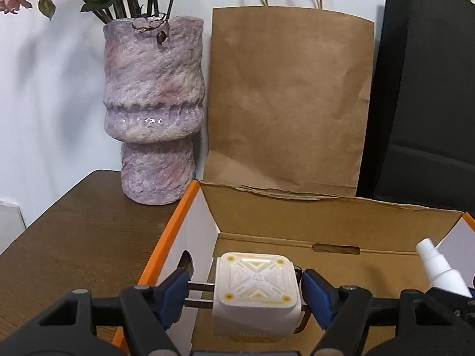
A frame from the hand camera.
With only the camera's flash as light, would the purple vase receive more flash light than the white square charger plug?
no

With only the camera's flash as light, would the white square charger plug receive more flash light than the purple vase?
yes

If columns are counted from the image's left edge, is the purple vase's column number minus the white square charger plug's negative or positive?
negative

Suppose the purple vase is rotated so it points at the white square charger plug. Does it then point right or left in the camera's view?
right

